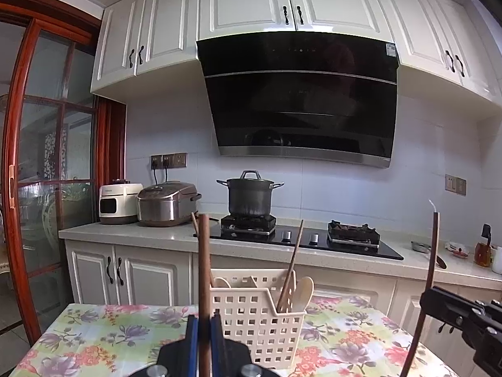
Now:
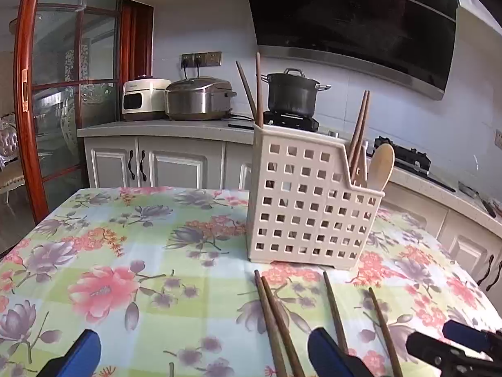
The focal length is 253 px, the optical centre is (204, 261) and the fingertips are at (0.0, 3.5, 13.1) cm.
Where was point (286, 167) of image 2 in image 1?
[226, 310]
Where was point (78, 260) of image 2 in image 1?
[82, 373]
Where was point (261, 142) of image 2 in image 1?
[208, 295]
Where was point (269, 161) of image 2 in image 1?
[214, 308]
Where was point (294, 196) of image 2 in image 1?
[234, 327]
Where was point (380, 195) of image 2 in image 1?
[302, 314]
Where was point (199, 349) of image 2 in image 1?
out of view
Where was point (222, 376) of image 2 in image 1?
out of view
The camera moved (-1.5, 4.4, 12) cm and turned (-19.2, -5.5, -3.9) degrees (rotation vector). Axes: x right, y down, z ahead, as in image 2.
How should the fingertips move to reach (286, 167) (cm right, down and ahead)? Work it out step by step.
In image 1: (226, 310)
Lens distortion: too large to triangulate
Depth by eye: about 22.2 cm
Right of the camera: about 7.9 cm
Down from the camera: about -9.0 cm
Offset = (right, down, depth) - fingertips = (7.9, -9.0, 22.2) - (0.0, 3.5, 13.1) = (7.9, -12.5, 9.1) cm
Would the fingertips close on that exact spot? no
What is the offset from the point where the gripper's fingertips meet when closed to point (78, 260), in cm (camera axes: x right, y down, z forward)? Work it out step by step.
In image 1: (82, 373)
Lens distortion: too large to triangulate
Depth by eye: about 28.2 cm
Right of the camera: about -15.4 cm
Down from the camera: about -0.1 cm
Offset = (right, down, depth) - fingertips = (-15.4, -0.1, 28.2) - (0.0, 3.5, 13.1) = (-15.4, -3.6, 15.1) cm
Would the fingertips close on that exact spot? no
